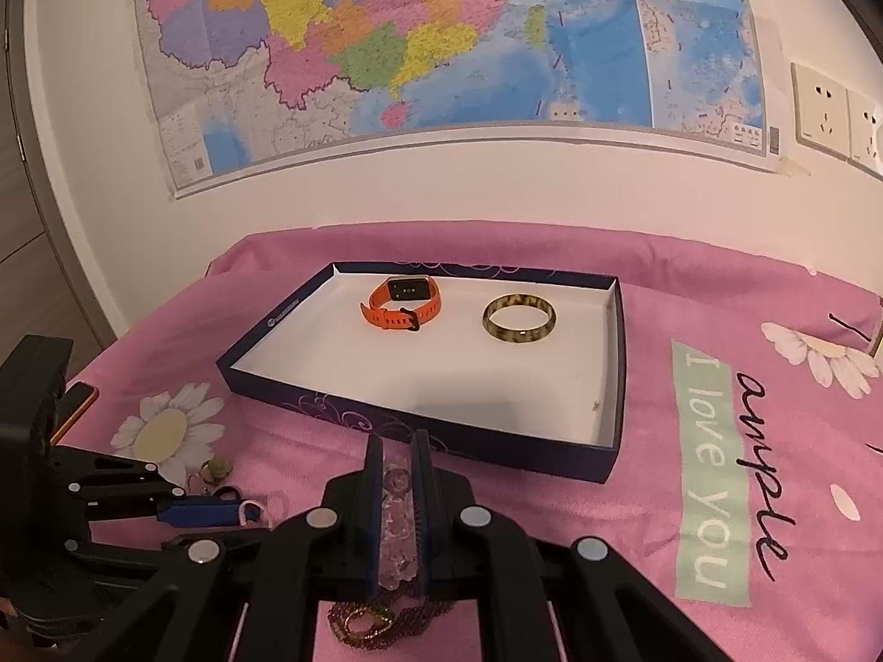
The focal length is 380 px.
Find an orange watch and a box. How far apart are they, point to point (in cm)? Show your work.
Orange watch: pixel (399, 288), depth ≈ 36.2 cm
Box: pixel (544, 405), depth ≈ 23.1 cm
Difference in the image plane ≈ 13.3 cm
Depth difference = 36.2 - 23.1 = 13.1 cm
Total distance = sqrt(difference in the image plane^2 + depth difference^2) = sqrt(13.3^2 + 13.1^2) = 18.7 cm
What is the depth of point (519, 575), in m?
0.06
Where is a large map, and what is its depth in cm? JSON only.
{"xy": [286, 40], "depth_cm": 34.7}
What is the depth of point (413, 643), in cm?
13.3
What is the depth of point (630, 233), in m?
0.32
